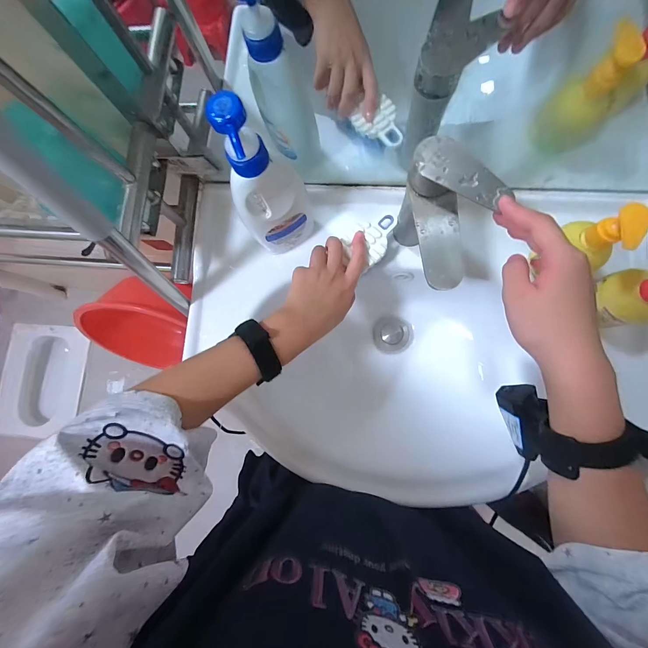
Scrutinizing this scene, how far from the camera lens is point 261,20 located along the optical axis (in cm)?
28.3

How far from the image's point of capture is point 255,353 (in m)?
0.29

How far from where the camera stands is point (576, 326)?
22.7 centimetres

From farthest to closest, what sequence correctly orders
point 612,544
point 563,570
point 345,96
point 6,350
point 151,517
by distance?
point 6,350
point 345,96
point 563,570
point 612,544
point 151,517

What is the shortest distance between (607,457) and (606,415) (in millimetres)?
32

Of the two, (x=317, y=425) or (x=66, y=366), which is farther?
(x=66, y=366)

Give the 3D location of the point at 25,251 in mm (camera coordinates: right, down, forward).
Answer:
(-542, -131, 556)

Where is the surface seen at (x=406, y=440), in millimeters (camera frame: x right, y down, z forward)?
(133, 188, 494)

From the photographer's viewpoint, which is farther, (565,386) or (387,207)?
(387,207)

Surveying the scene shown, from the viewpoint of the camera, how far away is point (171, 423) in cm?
23.7

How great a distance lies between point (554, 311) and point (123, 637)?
32.9 centimetres

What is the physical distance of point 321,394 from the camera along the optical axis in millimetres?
502

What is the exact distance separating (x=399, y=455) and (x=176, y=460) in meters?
0.36

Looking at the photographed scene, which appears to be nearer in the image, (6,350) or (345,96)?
(345,96)

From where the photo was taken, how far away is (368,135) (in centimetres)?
41.6

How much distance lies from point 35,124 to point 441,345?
54.7cm

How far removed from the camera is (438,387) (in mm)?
504

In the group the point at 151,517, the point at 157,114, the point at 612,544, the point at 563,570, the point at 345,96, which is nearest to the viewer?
the point at 151,517

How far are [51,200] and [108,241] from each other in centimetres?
6.1

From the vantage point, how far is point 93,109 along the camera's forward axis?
33.4 centimetres

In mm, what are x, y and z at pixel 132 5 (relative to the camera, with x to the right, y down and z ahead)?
(-244, -407, 391)

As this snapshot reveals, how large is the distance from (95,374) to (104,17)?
5.159 feet

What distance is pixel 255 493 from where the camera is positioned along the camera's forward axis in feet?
1.42
